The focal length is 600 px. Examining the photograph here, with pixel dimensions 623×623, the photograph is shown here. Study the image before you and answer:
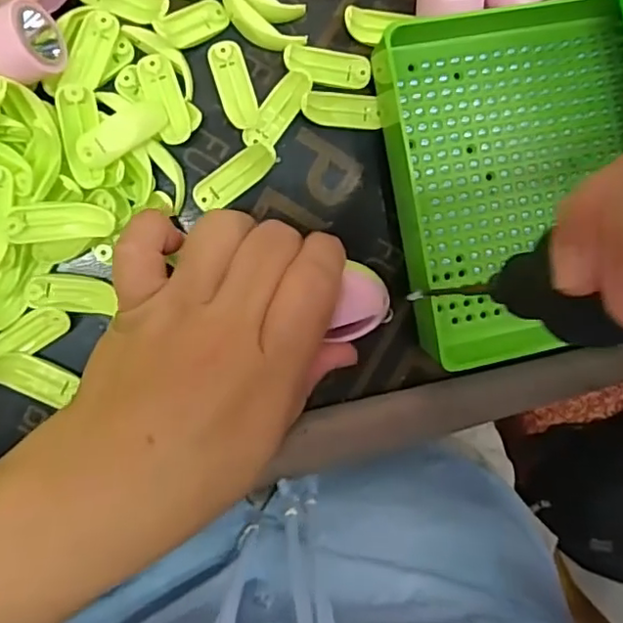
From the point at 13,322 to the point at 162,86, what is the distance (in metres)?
0.121

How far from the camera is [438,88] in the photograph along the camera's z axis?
269 mm

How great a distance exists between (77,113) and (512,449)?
0.540 metres

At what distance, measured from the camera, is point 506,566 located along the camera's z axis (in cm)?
35.9

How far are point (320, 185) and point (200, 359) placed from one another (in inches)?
4.09

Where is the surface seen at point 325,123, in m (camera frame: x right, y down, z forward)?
(0.006, -0.089, 0.272)

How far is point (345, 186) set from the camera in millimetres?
281

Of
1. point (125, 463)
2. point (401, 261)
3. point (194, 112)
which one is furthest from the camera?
point (401, 261)

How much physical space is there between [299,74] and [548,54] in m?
0.121

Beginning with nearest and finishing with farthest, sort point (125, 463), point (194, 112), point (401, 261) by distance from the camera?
point (125, 463) < point (194, 112) < point (401, 261)

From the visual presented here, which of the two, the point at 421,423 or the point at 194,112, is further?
the point at 421,423

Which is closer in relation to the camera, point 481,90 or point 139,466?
point 139,466

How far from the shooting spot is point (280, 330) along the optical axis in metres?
0.226

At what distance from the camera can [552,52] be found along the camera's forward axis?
10.82 inches

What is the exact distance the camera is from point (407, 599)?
0.297 metres

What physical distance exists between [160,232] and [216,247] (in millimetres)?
26

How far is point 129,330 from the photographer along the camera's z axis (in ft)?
0.776

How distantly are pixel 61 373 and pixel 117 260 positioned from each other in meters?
0.072

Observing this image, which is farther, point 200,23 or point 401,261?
point 401,261

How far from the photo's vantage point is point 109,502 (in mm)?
222

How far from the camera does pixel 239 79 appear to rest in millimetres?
260

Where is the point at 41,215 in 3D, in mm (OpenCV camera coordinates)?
(-111, -40, 240)

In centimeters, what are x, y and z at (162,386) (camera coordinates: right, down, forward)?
(-5.5, 2.6, 22.7)
